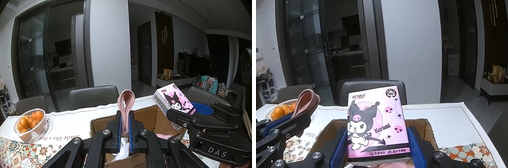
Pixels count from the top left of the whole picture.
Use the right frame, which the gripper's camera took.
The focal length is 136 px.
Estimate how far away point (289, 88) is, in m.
0.818
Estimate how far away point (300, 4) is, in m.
1.337
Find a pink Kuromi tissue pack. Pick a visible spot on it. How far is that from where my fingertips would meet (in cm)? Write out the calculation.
Where the fingertips would meet: at (378, 130), depth ~ 12.9 cm
Pink Kuromi tissue pack: at (376, 124), depth ~ 11.1 cm
Ahead = object depth - fingertip depth = 11.1 - 12.9 = -1.8 cm
Right of the fingertips ~ -0.2 cm
Down from the fingertips ~ -1.0 cm
Straight-line distance = sqrt(ahead**2 + right**2 + down**2) = sqrt((-1.8)**2 + (-0.2)**2 + (-1.0)**2) = 2.1 cm
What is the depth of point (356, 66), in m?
3.427
